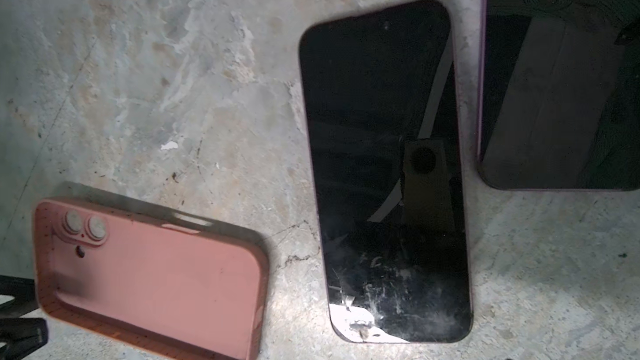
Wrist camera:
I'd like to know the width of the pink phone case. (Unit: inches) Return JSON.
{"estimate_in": 3.0}
